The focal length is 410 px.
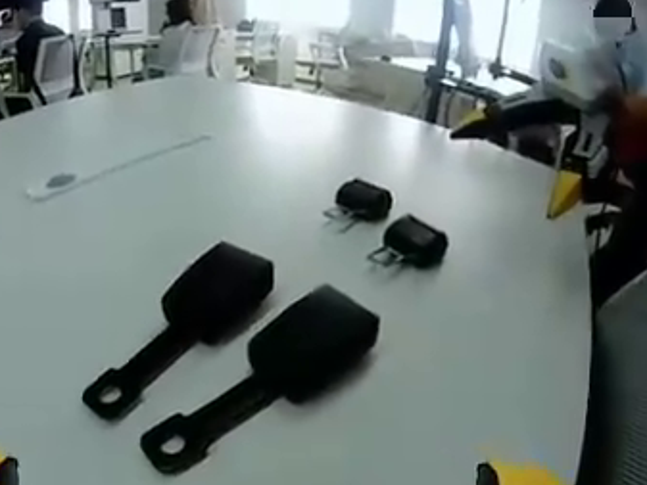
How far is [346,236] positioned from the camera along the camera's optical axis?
383 mm

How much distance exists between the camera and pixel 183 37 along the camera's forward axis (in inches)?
91.25

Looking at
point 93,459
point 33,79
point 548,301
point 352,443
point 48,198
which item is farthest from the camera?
point 33,79

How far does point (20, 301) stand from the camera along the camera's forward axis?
0.245 m

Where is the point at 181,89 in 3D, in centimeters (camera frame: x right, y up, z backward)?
(-32.8, 37.9, -89.1)

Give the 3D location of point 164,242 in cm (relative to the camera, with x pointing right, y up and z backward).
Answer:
(-13.9, 0.1, -33.7)

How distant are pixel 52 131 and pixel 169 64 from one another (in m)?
2.156

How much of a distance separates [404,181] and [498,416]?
0.348 meters

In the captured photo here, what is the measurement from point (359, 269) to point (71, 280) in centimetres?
23.8

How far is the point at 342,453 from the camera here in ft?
0.645

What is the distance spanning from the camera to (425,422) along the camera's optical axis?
0.220m

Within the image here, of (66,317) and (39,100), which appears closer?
(66,317)

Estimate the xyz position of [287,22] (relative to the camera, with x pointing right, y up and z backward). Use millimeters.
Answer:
(-301, 2475, -4072)

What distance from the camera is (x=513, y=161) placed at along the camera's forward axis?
68.7cm

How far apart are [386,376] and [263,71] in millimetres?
4247

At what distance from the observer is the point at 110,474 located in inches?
6.26

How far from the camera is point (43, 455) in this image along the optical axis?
155 mm

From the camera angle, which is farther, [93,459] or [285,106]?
[285,106]

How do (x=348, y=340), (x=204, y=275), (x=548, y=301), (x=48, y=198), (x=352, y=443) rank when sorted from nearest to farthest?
(x=352, y=443), (x=348, y=340), (x=204, y=275), (x=548, y=301), (x=48, y=198)

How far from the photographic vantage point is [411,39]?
3.570 m

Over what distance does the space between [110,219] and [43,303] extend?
13.2cm

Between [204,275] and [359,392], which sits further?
[204,275]

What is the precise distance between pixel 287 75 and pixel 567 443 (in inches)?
166.27
